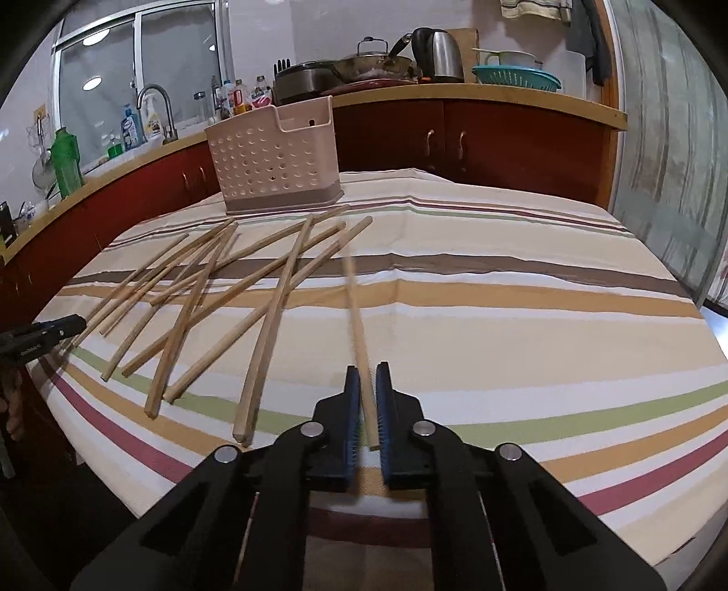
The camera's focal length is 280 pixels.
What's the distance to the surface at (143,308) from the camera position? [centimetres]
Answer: 20.8
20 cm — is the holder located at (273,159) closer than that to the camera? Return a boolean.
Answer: false
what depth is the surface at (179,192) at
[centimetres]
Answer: 74.1
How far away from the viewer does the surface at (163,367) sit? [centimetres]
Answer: 14.3
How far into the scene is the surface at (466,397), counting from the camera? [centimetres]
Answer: 11.9
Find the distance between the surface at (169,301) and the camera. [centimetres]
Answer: 21.1
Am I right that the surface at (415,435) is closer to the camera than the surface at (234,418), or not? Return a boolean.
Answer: true
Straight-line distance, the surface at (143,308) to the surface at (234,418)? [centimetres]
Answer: 18.1
